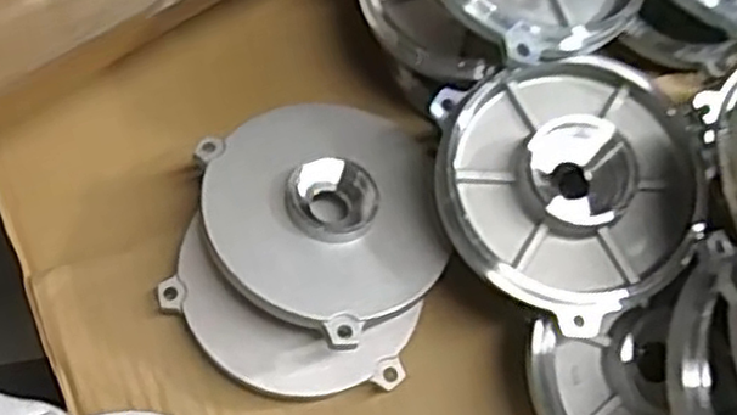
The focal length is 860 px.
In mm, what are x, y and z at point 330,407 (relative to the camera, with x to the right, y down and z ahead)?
(-18, 94, 398)

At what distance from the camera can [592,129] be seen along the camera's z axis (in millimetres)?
372

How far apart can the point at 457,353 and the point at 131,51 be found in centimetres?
22.8

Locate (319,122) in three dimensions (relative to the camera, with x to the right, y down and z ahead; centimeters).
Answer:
(-2.3, -4.0, 40.4)

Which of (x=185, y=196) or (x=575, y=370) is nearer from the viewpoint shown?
(x=575, y=370)

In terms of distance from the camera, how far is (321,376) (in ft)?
1.247

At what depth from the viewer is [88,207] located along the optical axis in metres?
0.409

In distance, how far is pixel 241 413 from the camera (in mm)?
390

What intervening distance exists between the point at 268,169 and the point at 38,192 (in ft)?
0.387

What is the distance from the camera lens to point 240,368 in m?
0.377

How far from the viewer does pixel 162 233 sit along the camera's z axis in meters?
0.413

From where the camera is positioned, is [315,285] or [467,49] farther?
[467,49]

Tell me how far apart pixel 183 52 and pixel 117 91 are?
4.2 centimetres

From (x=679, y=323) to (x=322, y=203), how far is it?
0.516ft

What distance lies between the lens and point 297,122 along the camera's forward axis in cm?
40.2

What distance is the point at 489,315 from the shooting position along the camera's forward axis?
418 millimetres

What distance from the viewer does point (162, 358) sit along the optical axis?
0.392 metres

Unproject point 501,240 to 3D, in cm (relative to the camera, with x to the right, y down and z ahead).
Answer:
(5.6, 1.4, 36.6)

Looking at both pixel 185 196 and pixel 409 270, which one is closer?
pixel 409 270

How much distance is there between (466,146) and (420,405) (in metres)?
0.124

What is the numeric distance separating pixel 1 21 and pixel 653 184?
0.892 ft
